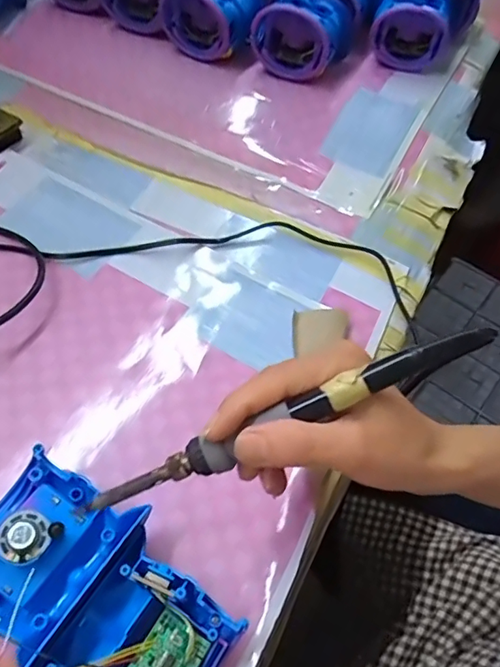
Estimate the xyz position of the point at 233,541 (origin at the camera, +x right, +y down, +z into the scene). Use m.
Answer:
(-0.010, 0.126, 0.311)

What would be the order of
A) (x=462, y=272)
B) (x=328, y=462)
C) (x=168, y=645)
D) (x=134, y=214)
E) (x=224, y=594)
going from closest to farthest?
(x=328, y=462) < (x=168, y=645) < (x=224, y=594) < (x=134, y=214) < (x=462, y=272)

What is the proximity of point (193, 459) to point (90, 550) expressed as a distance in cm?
10.5

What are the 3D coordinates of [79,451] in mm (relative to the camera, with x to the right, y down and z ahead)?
(-110, 76, 335)

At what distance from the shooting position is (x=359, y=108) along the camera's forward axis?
53.2 cm

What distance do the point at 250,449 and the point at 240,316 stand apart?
17.8 cm

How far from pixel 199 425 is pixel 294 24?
0.40m

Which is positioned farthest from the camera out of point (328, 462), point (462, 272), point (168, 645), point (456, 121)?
point (462, 272)

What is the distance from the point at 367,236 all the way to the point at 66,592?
34.5cm

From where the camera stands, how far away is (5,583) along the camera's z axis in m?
0.27

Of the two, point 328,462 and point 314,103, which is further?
point 314,103

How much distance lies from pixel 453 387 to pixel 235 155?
23.64 inches

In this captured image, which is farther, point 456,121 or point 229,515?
point 456,121

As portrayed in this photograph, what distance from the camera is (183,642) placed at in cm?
26.7

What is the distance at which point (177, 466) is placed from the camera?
25.2 cm

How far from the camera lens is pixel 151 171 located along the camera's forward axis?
1.574 ft

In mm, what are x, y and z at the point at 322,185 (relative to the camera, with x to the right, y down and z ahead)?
(69, -140, 486)

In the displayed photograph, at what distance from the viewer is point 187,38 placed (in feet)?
1.78

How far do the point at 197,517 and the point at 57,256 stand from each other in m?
0.24

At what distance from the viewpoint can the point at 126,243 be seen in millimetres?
432

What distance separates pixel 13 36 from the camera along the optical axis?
0.58 meters

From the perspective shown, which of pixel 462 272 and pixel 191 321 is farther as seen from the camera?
pixel 462 272

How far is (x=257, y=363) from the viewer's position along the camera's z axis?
1.234ft
